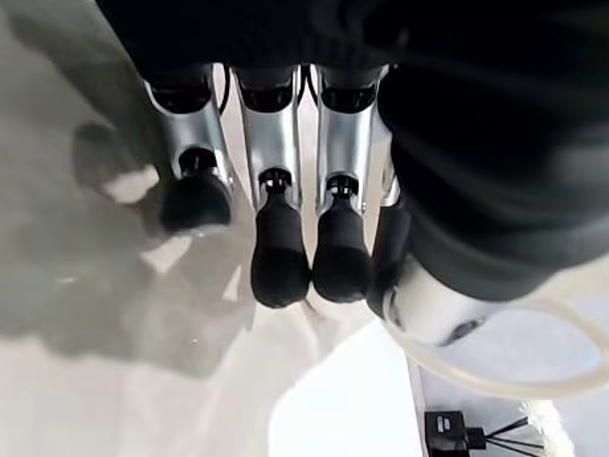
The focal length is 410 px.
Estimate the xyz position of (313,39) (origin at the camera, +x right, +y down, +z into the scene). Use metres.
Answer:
(0.001, -0.030, 0.067)

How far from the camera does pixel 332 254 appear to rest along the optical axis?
0.12 meters

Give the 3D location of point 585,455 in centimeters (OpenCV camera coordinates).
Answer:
(37.2, 30.0, 53.4)

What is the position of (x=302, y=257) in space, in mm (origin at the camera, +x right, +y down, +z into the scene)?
(-1, 9, 129)

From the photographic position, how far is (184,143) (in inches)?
5.02

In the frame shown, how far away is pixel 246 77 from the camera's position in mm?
107

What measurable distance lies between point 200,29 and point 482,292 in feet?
0.23

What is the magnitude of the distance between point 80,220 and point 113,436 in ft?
0.18

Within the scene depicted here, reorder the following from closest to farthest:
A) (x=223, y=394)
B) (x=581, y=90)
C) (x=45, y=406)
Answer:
(x=581, y=90), (x=45, y=406), (x=223, y=394)

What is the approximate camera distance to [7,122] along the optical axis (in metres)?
0.10

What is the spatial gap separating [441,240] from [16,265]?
0.09 m

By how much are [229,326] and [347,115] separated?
8.2cm

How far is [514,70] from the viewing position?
5.0 cm

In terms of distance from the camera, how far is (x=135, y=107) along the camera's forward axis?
0.404 feet

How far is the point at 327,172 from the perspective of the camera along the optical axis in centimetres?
13.3

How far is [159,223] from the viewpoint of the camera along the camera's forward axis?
125 millimetres

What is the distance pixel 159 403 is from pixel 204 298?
34 mm

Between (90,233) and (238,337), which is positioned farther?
(238,337)

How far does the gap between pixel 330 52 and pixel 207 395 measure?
0.365 ft

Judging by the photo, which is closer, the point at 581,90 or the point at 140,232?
the point at 581,90

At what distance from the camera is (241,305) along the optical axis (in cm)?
15.5

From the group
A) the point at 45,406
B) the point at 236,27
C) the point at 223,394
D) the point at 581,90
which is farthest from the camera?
the point at 223,394

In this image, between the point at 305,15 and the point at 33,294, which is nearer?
the point at 305,15
